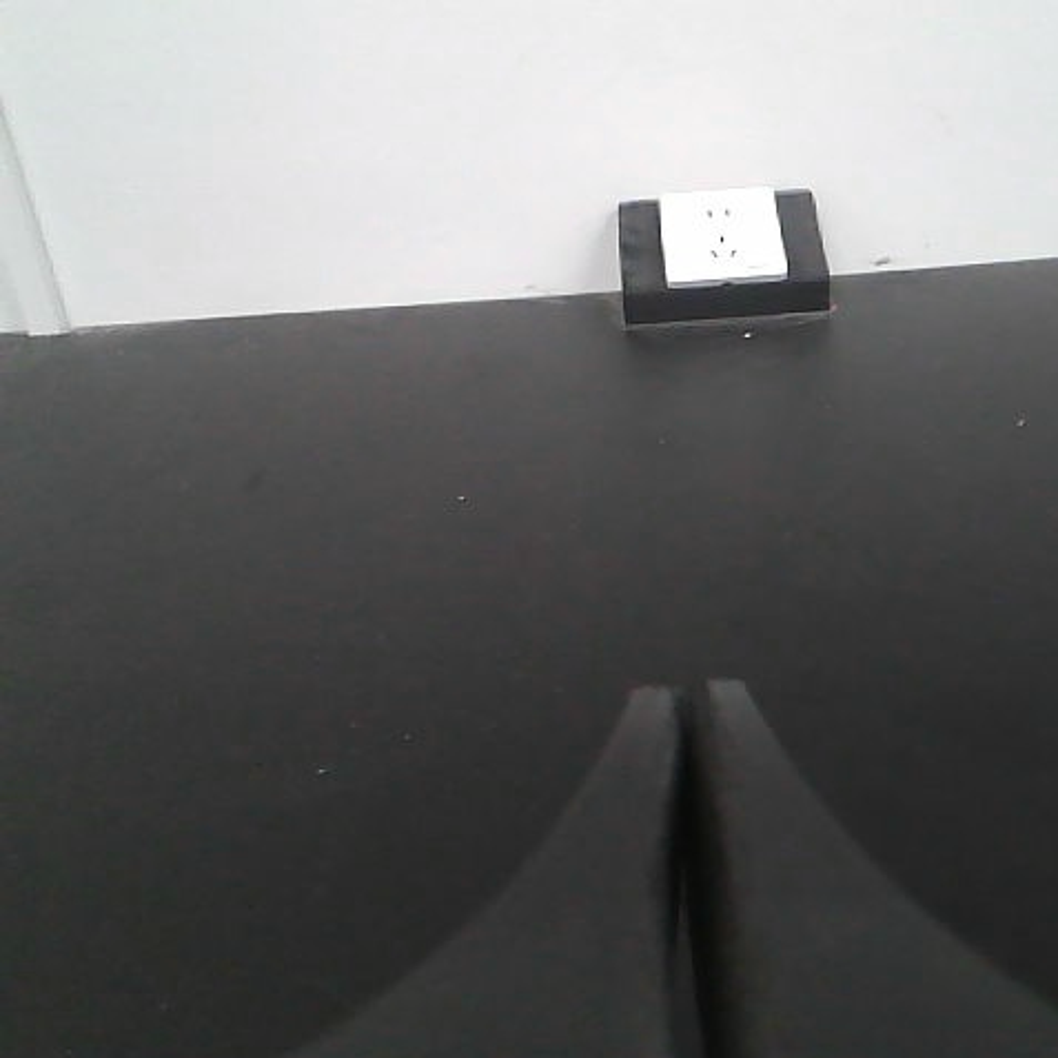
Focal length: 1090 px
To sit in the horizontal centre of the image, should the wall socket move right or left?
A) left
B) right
A)
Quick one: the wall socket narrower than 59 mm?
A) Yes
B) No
B)
